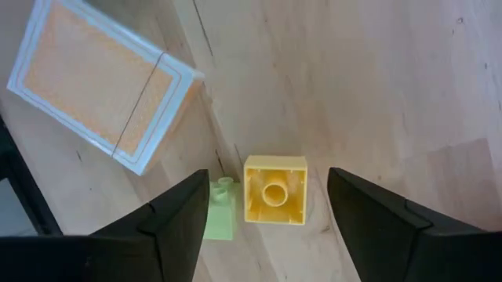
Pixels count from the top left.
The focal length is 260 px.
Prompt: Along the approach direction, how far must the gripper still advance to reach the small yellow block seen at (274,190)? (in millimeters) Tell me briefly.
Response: 18 mm or so.

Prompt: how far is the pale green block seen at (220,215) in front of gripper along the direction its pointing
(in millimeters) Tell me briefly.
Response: About 13 mm, forward only.

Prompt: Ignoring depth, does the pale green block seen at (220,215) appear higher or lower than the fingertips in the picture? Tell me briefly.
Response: The pale green block seen at (220,215) is lower in the picture.

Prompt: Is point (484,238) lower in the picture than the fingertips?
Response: Yes.

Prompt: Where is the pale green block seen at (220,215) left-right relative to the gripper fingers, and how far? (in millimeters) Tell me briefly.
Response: 25 mm to the left to line up with the pale green block seen at (220,215).

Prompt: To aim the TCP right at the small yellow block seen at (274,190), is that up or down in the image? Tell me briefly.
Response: Move down in the image.

